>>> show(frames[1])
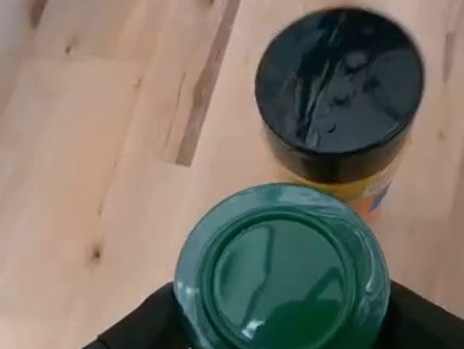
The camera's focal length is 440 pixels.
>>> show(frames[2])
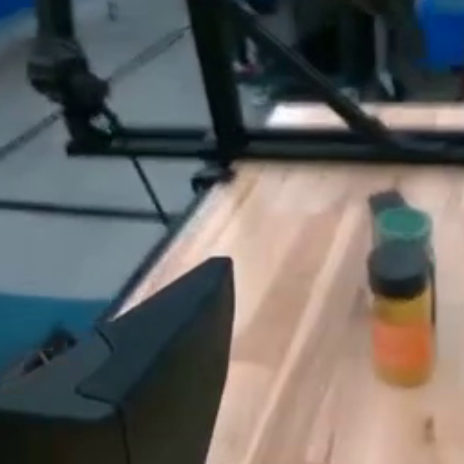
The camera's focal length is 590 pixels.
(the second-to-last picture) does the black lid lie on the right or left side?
Right.
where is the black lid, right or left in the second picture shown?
Right.
